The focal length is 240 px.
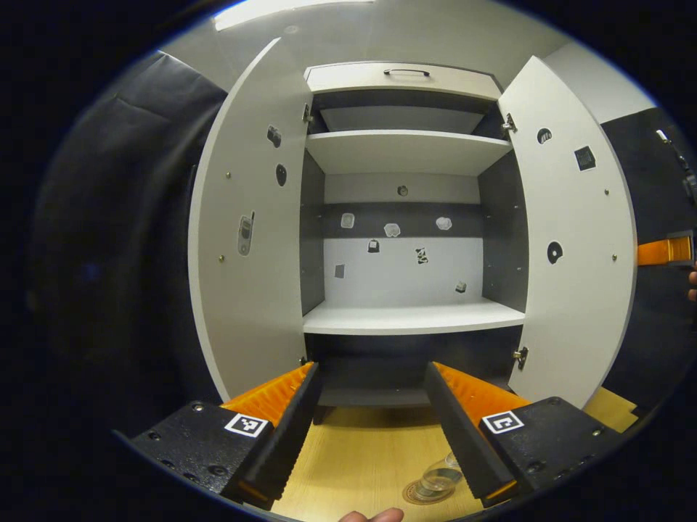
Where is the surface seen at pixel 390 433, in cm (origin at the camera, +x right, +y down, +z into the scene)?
(9.0, 48.4, 41.3)

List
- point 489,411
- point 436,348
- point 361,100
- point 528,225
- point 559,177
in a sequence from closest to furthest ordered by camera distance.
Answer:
1. point 489,411
2. point 559,177
3. point 528,225
4. point 361,100
5. point 436,348

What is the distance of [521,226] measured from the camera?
40.2 cm

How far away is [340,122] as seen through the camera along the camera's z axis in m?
0.603

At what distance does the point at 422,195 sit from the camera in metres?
0.665

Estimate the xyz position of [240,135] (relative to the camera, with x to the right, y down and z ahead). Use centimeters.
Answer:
(-12.9, -16.3, 21.1)

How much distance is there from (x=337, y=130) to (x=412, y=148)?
0.315m

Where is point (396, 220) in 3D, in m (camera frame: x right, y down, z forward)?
(0.142, -0.139, 0.680)

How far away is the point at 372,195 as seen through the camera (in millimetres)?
684

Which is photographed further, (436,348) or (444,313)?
(436,348)

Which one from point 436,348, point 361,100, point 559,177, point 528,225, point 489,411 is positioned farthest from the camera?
point 436,348

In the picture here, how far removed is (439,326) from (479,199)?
0.503 metres

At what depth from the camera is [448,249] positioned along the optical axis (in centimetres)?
66.3

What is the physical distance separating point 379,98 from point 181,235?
2.500ft

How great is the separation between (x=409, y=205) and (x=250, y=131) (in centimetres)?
54.1

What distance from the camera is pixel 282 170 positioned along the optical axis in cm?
34.5

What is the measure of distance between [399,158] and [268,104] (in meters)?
0.404

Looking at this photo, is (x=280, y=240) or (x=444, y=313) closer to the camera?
(x=280, y=240)

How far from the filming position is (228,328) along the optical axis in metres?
0.207

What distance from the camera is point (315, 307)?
614 mm

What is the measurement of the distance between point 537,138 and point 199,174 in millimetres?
522

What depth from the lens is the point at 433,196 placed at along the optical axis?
66.0 centimetres
